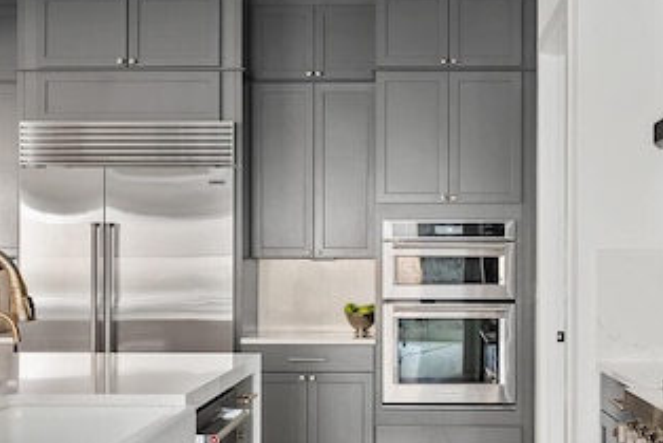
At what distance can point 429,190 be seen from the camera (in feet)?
16.4

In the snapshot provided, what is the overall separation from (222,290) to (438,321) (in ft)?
3.78

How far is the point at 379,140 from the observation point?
16.6 feet

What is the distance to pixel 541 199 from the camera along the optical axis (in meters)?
4.83

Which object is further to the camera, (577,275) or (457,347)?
(457,347)

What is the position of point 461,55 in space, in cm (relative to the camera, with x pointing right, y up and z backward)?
(71, 89, -502)

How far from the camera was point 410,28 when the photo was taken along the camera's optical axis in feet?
16.6

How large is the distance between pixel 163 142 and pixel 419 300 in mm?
1605

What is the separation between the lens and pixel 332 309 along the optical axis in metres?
5.61

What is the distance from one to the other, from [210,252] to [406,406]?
1335mm

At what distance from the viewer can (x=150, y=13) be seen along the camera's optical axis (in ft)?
16.9

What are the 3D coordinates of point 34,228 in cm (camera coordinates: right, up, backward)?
(-157, -4, -506)

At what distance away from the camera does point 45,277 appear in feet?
16.5

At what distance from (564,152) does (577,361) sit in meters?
1.46

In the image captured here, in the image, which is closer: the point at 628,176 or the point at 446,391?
the point at 628,176

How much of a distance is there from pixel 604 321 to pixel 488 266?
1.35 metres

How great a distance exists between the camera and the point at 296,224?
523 cm

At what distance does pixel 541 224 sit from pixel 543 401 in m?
0.93

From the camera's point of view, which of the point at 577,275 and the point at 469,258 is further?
the point at 469,258

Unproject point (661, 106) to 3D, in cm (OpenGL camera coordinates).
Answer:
(131, 46, -362)

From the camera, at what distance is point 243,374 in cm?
322
